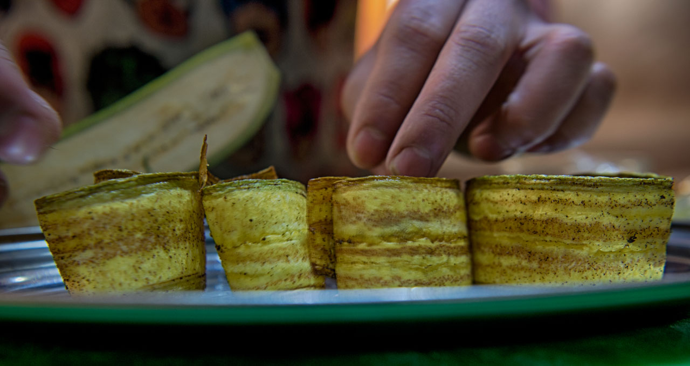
Figure out the length of the plantain slice with dark speckles at column 569, row 227. Round it. -> 3 inches
